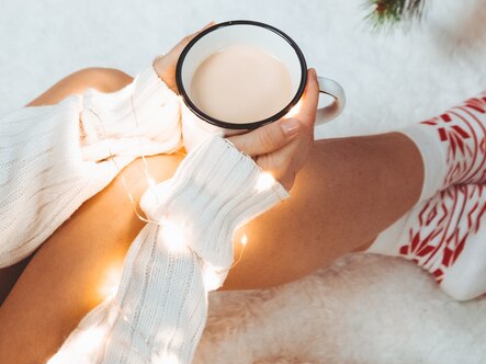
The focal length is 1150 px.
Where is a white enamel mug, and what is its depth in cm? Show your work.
Position in the image: (264, 44)
Endpoints: (177, 66), (341, 88)
Apparent size = √((341 − 177)² + (88 − 66)²) = 165 px
Real size ≈ 11.7 cm
Distance = focal length × real size ÷ apparent size = 1150 × 11.7 ÷ 165 = 81.5 cm
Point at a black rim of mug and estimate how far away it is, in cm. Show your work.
Position in the image: (246, 124)
Endpoints: (177, 84), (306, 70)
Apparent size = √((306 − 177)² + (84 − 70)²) = 130 px
Real size ≈ 8.9 cm
Distance = focal length × real size ÷ apparent size = 1150 × 8.9 ÷ 130 = 78.7 cm
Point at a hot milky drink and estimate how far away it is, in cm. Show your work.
Position in the image: (241, 84)
Endpoints: (191, 86), (291, 84)
Apparent size = √((291 − 191)² + (86 − 84)²) = 100 px
Real size ≈ 7.0 cm
Distance = focal length × real size ÷ apparent size = 1150 × 7.0 ÷ 100 = 80.5 cm
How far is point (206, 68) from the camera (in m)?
0.806
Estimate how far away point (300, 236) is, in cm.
92.2
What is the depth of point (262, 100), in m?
0.801
